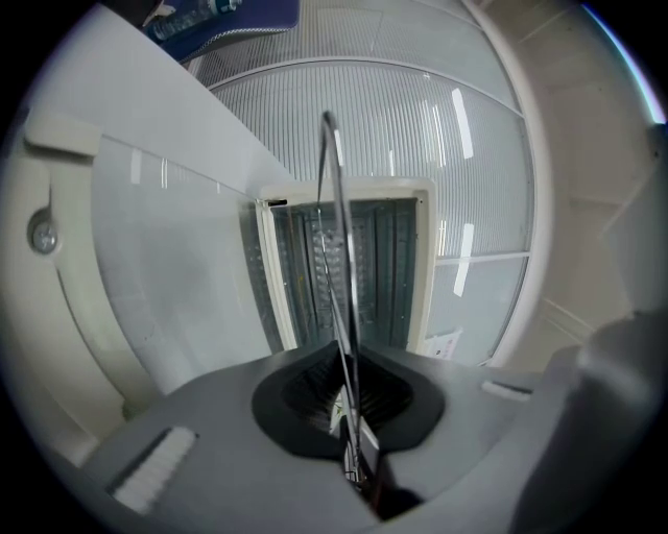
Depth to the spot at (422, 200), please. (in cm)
About 19.5 cm.

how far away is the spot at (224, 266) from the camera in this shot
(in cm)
About 15.0 cm.

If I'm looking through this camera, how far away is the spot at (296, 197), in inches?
Roughly 7.5 in.

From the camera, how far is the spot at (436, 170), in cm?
Roughly 60.7 cm from the viewpoint.

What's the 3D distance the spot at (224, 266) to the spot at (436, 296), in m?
I'd say 0.969 m.

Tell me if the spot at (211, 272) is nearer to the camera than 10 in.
Yes.

